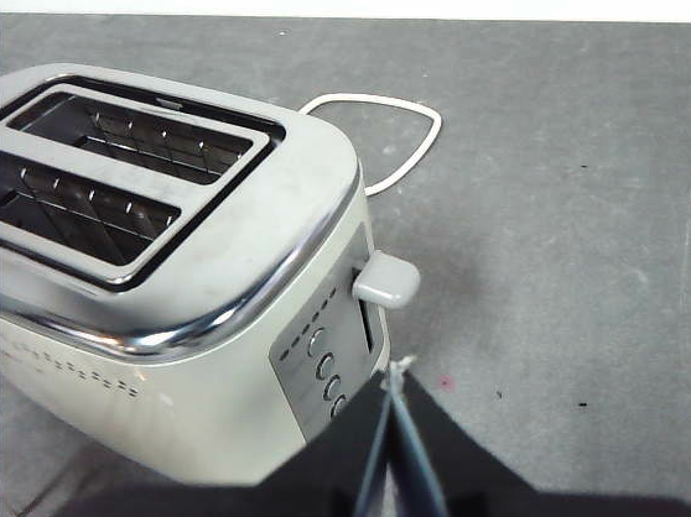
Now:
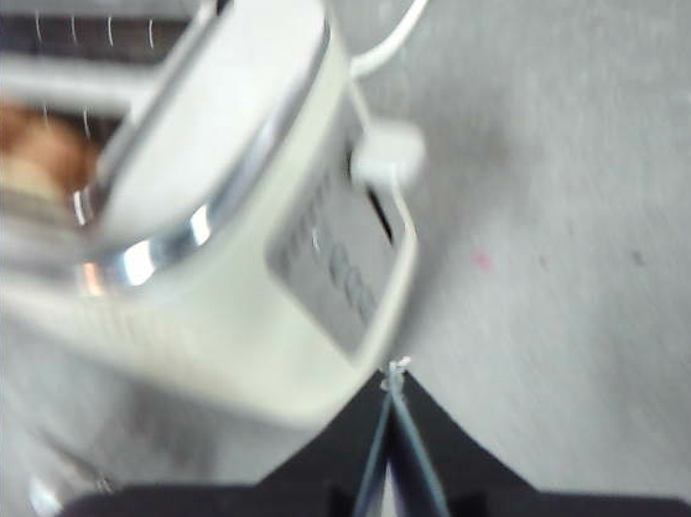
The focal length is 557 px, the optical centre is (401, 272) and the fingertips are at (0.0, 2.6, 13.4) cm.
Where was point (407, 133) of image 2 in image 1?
[406, 267]
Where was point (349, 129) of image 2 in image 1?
[359, 255]
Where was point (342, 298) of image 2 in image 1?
[320, 400]
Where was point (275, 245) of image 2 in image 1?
[280, 347]
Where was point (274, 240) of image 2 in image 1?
[280, 343]
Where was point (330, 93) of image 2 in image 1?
[351, 226]
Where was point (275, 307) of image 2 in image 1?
[264, 401]
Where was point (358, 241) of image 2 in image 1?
[345, 351]
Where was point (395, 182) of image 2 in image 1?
[389, 305]
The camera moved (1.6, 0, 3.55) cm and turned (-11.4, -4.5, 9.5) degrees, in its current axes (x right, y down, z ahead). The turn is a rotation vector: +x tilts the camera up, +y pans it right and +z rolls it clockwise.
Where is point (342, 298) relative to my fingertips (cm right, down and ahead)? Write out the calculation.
In image 1: (320, 400)
Lens distortion: small
Without the rotation = (320, 400) rotated by (11.4, 4.5, -9.5) degrees = (378, 295)
Parallax in x = 378 - 342 = 36 px
Pixels from centre = 378 - 401 = -23 px
Depth = (focal length * move right - pixels from centre * move ahead) / parallax = (557 * 1.6 - (-23) * 3.55) / 36 = (891.2 - (-81.65)) / 36 = 972.85 / 36 = 27.0 cm
Right of the camera = (x - centre x) * depth / focal length = (342 - 401) * 27.0 / 557 = -2.9 cm
Down from the camera = (y - centre y) * depth / focal length = (298 - 272) * 27.0 / 557 = 1.3 cm
From the fingertips = (right, down, depth) - fingertips = (-2.9, 1.3, 27.0) - (0.0, 2.6, 13.4) = (-2.9, -1.3, 13.6) cm
Between the fingers? no
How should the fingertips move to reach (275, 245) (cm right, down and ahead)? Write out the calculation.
In image 1: (280, 347)
Lens distortion: small
Without the rotation = (280, 347) rotated by (11.4, 4.5, -9.5) degrees = (331, 251)
Parallax in x = 331 - 275 = 56 px
Pixels from centre = 331 - 401 = -70 px
Depth = (focal length * move right - pixels from centre * move ahead) / parallax = (557 * 1.6 - (-70) * 3.55) / 56 = (891.2 - (-248.5)) / 56 = 1139.7 / 56 = 20.4 cm
Right of the camera = (x - centre x) * depth / focal length = (275 - 401) * 20.4 / 557 = -4.6 cm
Down from the camera = (y - centre y) * depth / focal length = (245 - 272) * 20.4 / 557 = -1.0 cm
From the fingertips = (right, down, depth) - fingertips = (-4.6, -1.0, 20.4) - (0.0, 2.6, 13.4) = (-4.6, -3.6, 7.0) cm
Between the fingers? no
